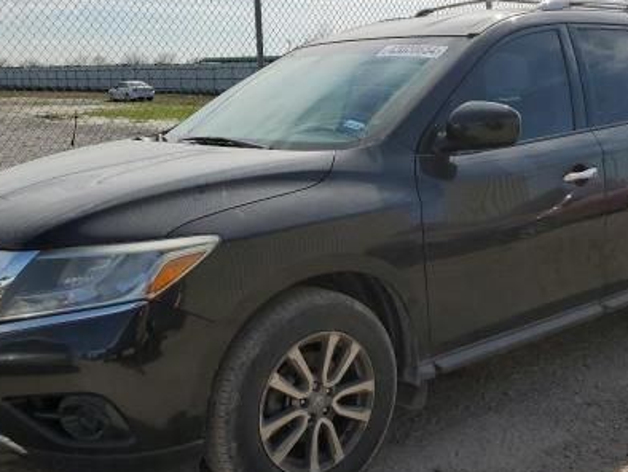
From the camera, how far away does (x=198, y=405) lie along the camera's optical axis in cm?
255

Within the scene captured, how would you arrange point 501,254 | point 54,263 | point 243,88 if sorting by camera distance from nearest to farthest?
1. point 54,263
2. point 501,254
3. point 243,88

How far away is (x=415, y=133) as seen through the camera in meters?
3.15

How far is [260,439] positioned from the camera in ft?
8.81

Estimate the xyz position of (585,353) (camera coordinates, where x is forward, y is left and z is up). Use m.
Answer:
(4.37, -1.52, -0.65)

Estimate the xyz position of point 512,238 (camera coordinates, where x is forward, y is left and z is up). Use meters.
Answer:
(3.35, -0.84, -0.01)

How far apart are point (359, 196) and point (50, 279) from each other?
110 centimetres

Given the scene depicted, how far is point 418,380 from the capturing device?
3.12m

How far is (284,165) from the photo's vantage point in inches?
114

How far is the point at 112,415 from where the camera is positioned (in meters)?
2.47

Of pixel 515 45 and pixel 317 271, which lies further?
pixel 515 45

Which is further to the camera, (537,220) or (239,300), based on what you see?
(537,220)

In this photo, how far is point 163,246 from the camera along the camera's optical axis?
2.50 metres

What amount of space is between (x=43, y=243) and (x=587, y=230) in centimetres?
240

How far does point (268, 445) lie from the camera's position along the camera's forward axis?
275 cm

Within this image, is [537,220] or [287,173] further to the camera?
[537,220]

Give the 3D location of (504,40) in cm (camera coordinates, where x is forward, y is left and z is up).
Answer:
(355, -85, 87)

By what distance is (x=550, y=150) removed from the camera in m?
3.55

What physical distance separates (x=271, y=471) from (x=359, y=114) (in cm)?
146

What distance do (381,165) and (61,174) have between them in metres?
1.21

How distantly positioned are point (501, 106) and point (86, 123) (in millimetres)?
14929

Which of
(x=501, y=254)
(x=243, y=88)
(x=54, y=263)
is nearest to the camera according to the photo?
(x=54, y=263)

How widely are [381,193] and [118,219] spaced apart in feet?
3.18
